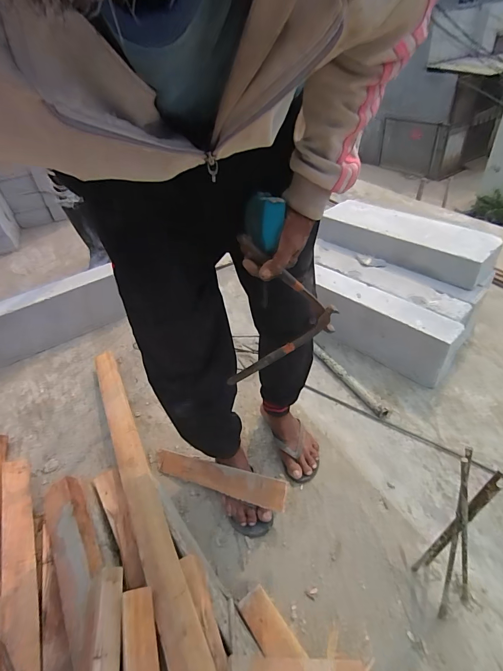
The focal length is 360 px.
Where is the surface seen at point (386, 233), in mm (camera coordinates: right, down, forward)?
(482, -365, 1267)

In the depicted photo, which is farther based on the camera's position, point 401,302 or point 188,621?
point 401,302

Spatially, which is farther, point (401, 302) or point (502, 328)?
point (502, 328)

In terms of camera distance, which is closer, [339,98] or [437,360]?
[339,98]

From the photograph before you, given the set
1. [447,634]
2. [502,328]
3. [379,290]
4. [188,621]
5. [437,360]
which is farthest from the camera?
[502,328]

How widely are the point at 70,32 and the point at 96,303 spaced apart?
1339 mm

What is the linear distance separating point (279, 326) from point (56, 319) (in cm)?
106.8

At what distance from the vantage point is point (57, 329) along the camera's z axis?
1367 millimetres

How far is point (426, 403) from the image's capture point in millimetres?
1053

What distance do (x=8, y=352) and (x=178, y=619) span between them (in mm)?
1112

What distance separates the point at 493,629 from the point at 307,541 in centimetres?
35.5

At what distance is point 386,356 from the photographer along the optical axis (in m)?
1.13

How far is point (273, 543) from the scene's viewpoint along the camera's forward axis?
784mm

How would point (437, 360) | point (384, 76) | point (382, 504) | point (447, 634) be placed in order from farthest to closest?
point (437, 360), point (382, 504), point (447, 634), point (384, 76)

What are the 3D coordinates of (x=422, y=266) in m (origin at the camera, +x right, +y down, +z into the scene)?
(0.570, -0.230, 1.182)

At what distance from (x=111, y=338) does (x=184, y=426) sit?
2.419ft

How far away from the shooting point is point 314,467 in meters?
0.89

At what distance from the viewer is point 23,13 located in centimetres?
15.8

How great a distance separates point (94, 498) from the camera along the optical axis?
0.85 m

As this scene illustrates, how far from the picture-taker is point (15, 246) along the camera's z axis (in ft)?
6.83

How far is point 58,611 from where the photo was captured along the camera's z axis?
2.158 ft

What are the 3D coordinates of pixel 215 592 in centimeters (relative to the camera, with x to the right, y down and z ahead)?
(-6.8, 48.6, 67.2)

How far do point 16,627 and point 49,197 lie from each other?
2.38m
